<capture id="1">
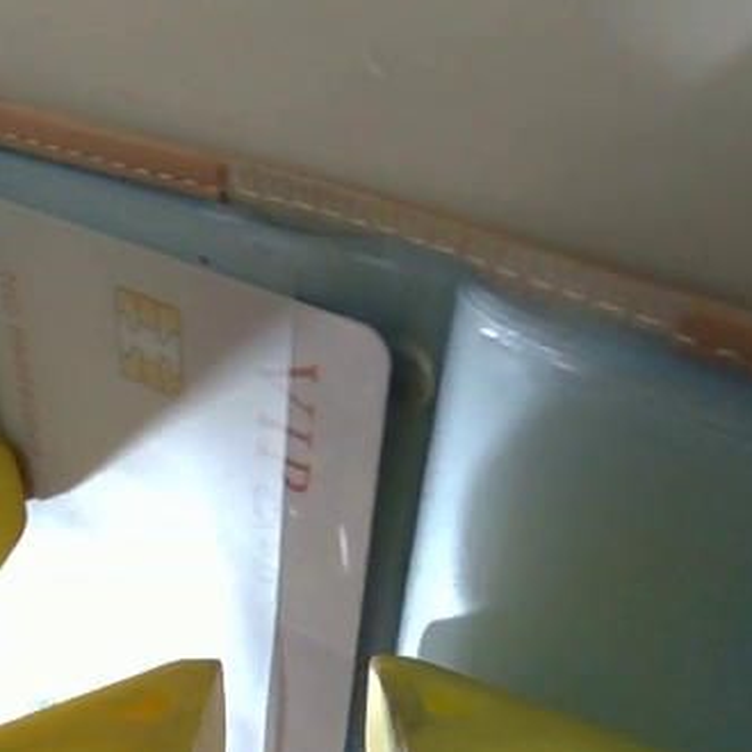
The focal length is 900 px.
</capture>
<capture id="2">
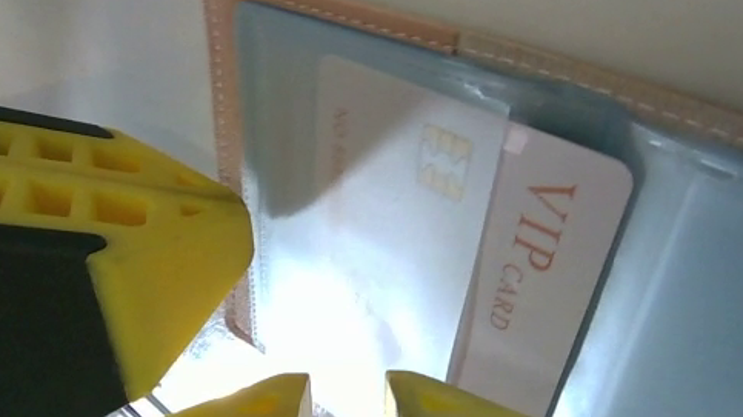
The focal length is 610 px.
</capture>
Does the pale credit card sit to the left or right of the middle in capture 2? right
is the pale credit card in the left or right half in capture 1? left
